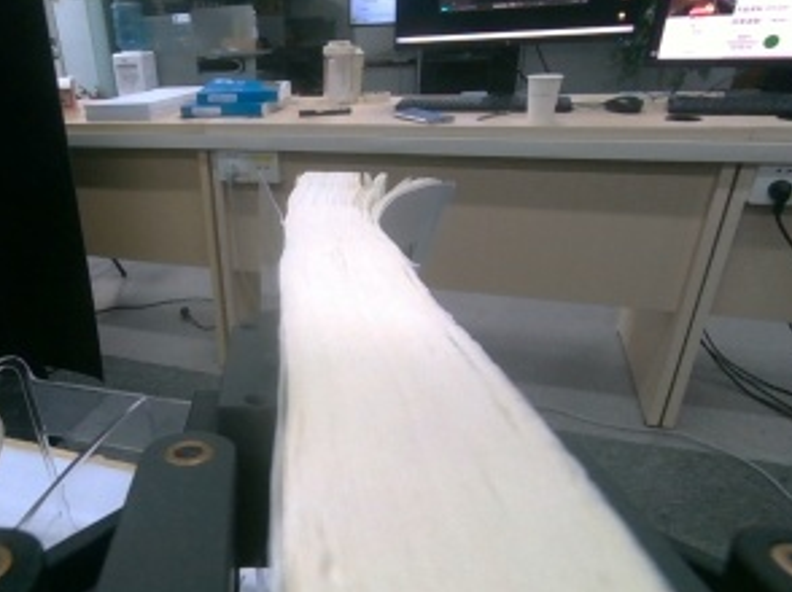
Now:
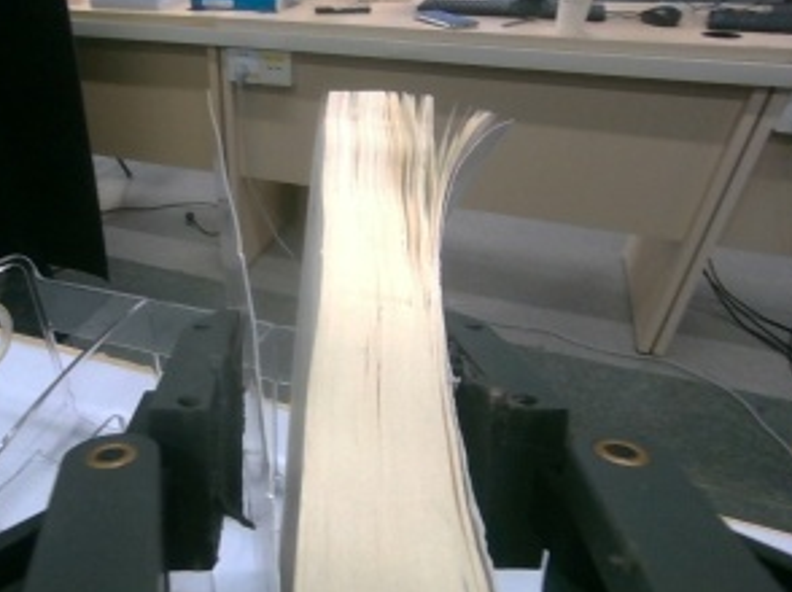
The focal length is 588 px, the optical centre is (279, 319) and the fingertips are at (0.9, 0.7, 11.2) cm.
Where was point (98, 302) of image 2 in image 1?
[94, 402]
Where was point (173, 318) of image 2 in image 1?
[173, 415]
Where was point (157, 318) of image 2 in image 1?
[156, 416]
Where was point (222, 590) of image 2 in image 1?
out of view
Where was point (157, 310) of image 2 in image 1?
[156, 407]
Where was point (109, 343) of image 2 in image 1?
[106, 444]
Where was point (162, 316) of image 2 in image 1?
[162, 413]
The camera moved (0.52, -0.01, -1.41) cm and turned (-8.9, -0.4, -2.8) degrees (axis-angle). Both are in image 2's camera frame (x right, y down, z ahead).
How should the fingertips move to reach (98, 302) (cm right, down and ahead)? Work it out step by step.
Same point in image 1: (94, 402)
Lens distortion: small
Corrected for the turn = (94, 402) rotated by (8.9, 0.4, 2.8) degrees = (98, 301)
Parallax in y = 301 - 302 = -1 px, too small to triangulate
Depth ≈ 34.9 cm
Right of the camera = (x - centre x) * depth / focal length = (98 - 279) * 34.9 / 588 = -10.7 cm
Down from the camera = (y - centre y) * depth / focal length = (302 - 319) * 34.9 / 588 = -1.0 cm
Offset = (right, down, depth) - fingertips = (-10.7, -1.0, 34.9) - (0.9, 0.7, 11.2) = (-11.6, -1.7, 23.7) cm
Would closing now pinch that exact spot? no
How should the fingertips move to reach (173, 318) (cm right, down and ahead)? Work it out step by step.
Same point in image 1: (173, 415)
Lens distortion: small
Corrected for the turn = (173, 415) rotated by (8.9, 0.4, 2.8) degrees = (176, 318)
Parallax in x = 176 - 173 = 3 px, too small to triangulate
Depth ≈ 33.6 cm
Right of the camera = (x - centre x) * depth / focal length = (173 - 279) * 33.6 / 588 = -6.1 cm
Down from the camera = (y - centre y) * depth / focal length = (318 - 319) * 33.6 / 588 = -0.1 cm
Offset = (right, down, depth) - fingertips = (-6.1, -0.1, 33.6) - (0.9, 0.7, 11.2) = (-7.0, -0.8, 22.4) cm
Would closing now pinch that exact spot? no
